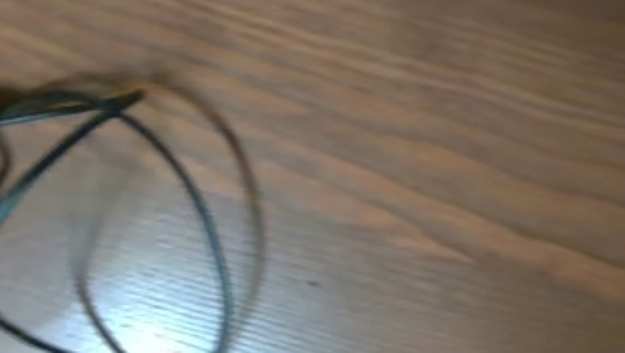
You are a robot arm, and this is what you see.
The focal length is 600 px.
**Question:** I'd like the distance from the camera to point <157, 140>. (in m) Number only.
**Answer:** 0.303

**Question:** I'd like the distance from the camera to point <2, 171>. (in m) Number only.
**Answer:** 0.305

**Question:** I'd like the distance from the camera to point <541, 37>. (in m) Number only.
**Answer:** 0.299

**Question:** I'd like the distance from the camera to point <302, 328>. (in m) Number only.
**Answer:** 0.307

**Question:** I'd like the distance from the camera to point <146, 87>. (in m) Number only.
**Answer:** 0.303

